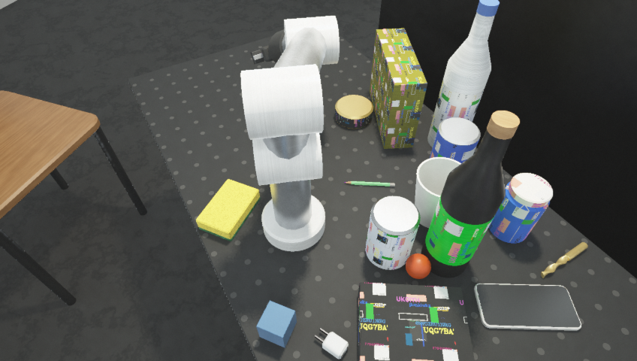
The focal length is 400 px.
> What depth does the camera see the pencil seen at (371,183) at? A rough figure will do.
77 cm
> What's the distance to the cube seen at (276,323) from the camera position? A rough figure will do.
56 cm
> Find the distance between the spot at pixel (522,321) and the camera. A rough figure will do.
59 cm
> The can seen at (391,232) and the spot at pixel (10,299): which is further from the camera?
the spot at pixel (10,299)
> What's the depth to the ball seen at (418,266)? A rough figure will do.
62 cm
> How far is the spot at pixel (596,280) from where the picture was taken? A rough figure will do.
64 cm
